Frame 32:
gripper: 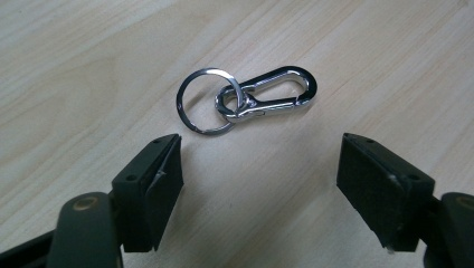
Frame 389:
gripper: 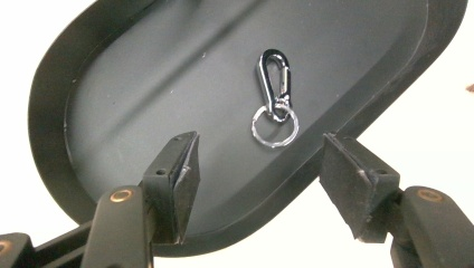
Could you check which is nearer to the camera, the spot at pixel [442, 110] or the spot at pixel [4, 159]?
spot at pixel [4, 159]
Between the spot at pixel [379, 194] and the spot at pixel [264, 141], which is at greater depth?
spot at pixel [264, 141]
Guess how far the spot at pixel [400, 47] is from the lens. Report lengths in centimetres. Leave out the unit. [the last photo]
18.0
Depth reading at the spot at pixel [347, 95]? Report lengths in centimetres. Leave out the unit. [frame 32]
12.2
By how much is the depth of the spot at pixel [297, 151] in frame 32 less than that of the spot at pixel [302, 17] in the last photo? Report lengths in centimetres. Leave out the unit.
5.9
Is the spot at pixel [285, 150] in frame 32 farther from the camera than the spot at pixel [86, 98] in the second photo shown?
nope
